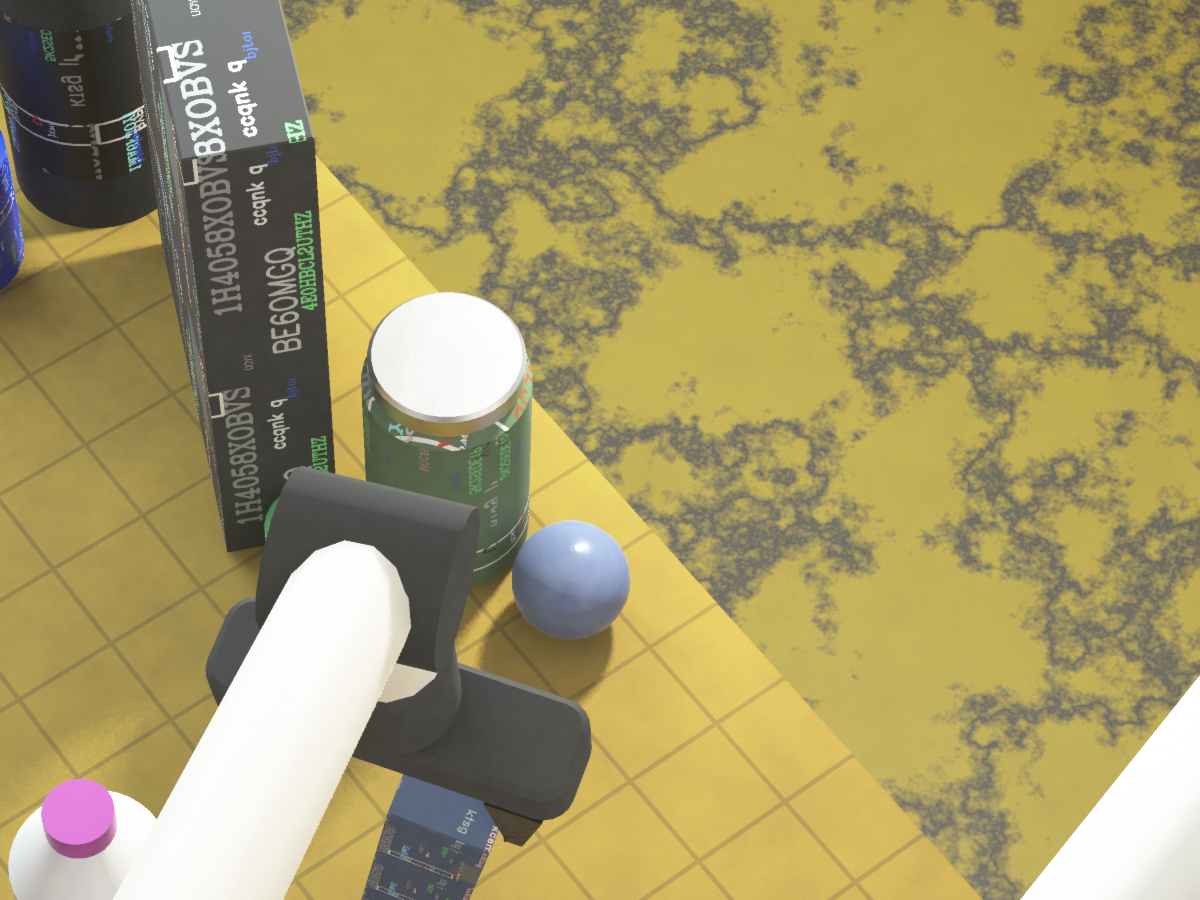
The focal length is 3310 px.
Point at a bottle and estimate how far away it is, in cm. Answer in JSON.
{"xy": [78, 844], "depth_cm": 134.5}
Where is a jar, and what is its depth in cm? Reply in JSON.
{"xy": [453, 414], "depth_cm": 146.8}
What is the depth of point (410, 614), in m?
1.049
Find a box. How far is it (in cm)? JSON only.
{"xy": [430, 845], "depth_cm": 128.4}
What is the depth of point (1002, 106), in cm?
267.8
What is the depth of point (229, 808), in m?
0.926
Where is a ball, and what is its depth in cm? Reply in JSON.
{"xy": [570, 580], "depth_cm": 153.4}
